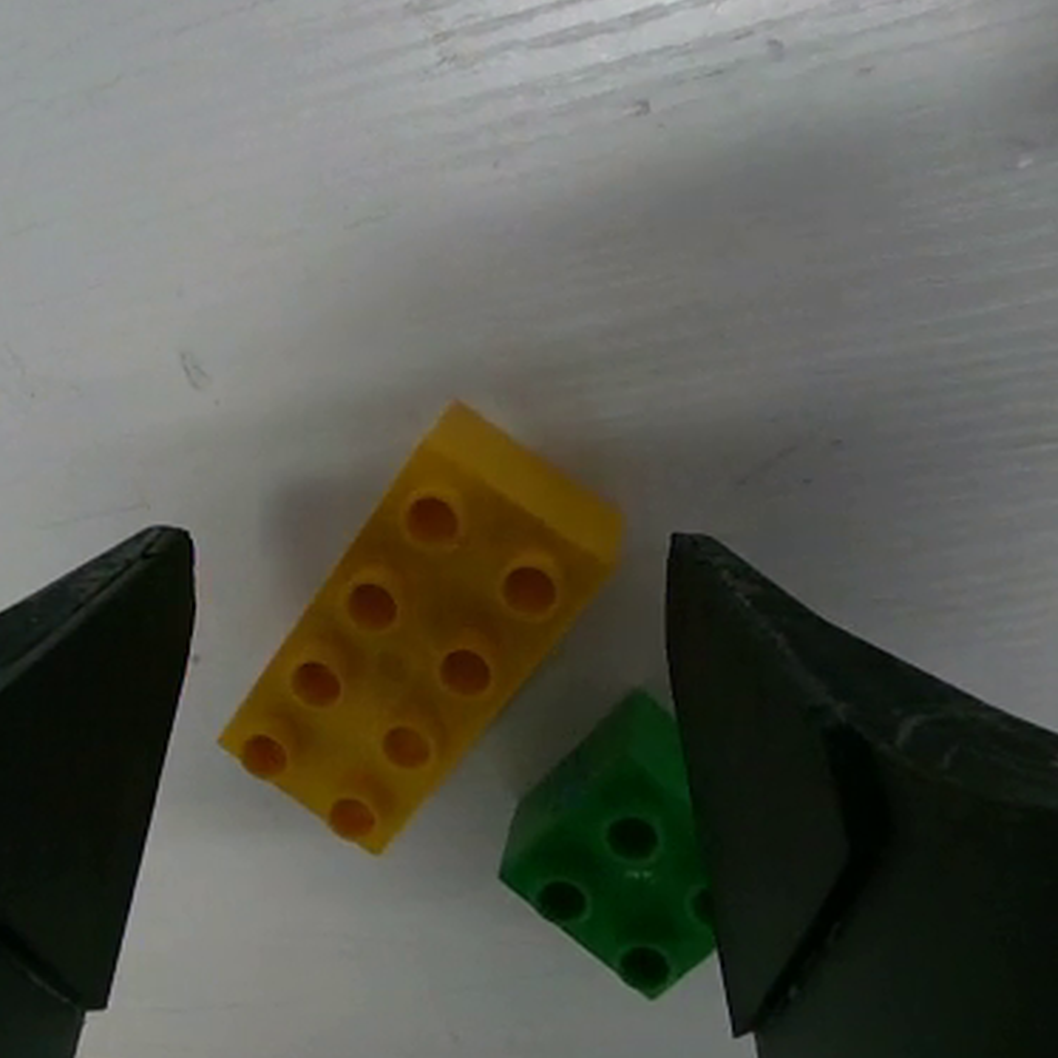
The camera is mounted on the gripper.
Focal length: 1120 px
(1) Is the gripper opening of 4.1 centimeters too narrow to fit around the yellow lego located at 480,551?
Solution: Nope
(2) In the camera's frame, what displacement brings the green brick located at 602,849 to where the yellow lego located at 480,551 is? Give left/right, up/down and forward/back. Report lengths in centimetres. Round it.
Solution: Left: 2 centimeters, up: 4 centimeters and back: 1 centimeter
